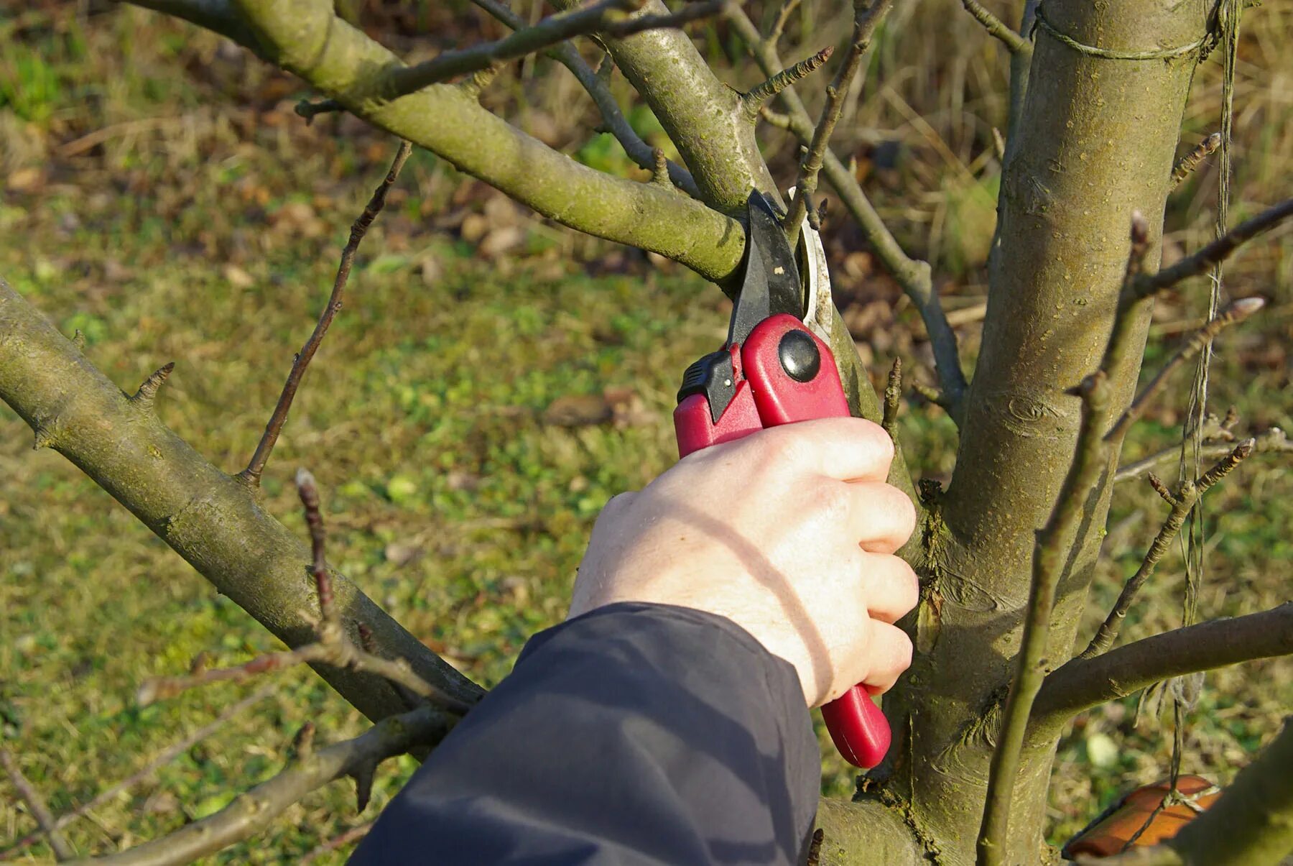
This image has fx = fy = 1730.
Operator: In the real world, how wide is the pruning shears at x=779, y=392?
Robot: About 57 millimeters.
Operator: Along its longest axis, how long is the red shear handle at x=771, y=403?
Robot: About 150 millimeters.
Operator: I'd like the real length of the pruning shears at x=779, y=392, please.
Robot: About 192 millimeters.
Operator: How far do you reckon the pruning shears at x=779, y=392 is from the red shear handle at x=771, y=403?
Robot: About 4 millimeters.
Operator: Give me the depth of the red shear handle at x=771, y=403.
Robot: About 572 millimeters.
